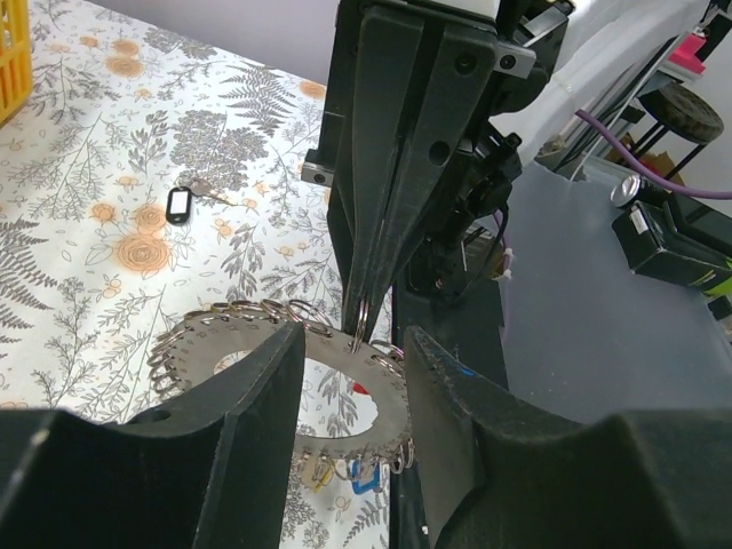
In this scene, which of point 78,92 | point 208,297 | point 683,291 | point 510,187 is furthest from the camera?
point 683,291

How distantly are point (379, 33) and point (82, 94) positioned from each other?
0.452 meters

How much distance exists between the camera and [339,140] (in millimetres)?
208

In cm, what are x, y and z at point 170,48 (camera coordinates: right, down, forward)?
(-24.2, -29.9, 57.7)

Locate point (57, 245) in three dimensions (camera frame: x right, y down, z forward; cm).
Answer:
(-24.6, -2.7, 36.5)

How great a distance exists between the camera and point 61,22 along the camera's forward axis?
53.3 centimetres

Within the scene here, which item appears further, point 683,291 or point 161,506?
point 683,291

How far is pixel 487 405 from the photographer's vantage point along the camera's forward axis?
80 mm

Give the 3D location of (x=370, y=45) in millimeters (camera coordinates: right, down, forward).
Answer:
(5, -84, 161)

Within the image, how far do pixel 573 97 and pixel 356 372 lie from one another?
344mm

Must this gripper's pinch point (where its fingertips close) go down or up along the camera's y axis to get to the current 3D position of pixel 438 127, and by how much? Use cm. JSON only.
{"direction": "up", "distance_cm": 7.6}

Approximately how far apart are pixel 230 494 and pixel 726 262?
78.6cm

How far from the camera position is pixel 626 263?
2.119 feet

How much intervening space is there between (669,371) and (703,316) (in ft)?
0.538

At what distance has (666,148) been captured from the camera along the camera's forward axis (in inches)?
87.29

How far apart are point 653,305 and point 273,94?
23.15 inches

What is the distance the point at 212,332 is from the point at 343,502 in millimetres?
191

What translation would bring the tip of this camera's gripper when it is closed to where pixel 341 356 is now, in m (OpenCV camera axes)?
(-0.005, 0.015, 0.040)

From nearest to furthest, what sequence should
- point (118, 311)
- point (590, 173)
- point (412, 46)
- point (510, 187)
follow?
1. point (412, 46)
2. point (118, 311)
3. point (510, 187)
4. point (590, 173)

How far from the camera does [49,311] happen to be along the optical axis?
333 millimetres

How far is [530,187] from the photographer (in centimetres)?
67.8

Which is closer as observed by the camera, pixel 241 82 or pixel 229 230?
pixel 229 230

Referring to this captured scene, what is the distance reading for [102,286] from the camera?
358 millimetres

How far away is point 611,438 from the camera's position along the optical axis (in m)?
0.034

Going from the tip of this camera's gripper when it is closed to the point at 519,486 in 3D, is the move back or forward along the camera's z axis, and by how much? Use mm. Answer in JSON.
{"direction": "back", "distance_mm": 99}

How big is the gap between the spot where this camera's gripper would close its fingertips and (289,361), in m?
0.037

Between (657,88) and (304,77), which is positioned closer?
(304,77)
